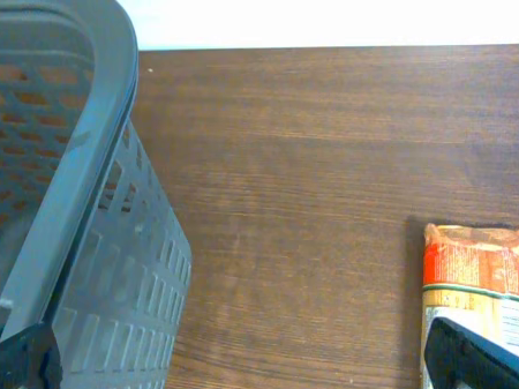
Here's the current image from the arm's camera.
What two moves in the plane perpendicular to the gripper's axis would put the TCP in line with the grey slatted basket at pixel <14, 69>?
143 mm left; 48 mm up
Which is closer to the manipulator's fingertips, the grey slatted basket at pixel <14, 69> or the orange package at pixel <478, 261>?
grey slatted basket
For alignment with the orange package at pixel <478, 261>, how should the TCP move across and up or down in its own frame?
212 mm right; 119 mm down
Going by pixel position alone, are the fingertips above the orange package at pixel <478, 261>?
no
